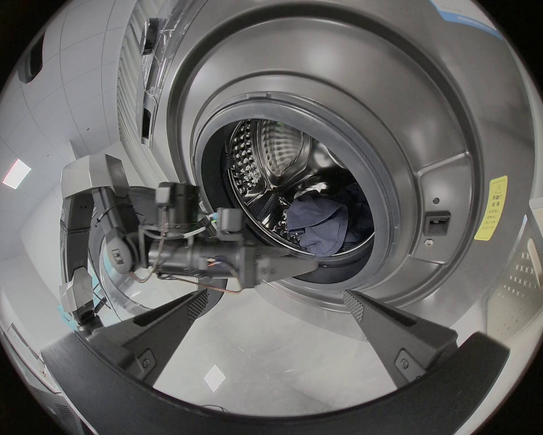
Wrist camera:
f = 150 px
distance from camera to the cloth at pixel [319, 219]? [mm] 308 mm
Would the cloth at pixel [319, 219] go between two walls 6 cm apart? no
